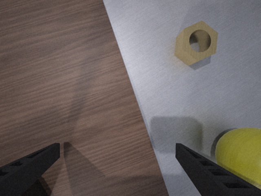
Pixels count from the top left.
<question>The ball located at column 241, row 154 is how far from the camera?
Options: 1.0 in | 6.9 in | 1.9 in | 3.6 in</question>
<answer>3.6 in</answer>
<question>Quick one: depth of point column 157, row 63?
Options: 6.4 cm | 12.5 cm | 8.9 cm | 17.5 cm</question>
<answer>12.5 cm</answer>
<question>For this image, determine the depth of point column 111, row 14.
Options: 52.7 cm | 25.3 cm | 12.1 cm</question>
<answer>12.1 cm</answer>
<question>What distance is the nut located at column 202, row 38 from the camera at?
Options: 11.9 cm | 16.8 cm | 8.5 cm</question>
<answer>11.9 cm</answer>
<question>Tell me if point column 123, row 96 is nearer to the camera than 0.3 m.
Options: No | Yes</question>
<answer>Yes</answer>
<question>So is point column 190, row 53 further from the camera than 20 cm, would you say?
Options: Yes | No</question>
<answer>No</answer>
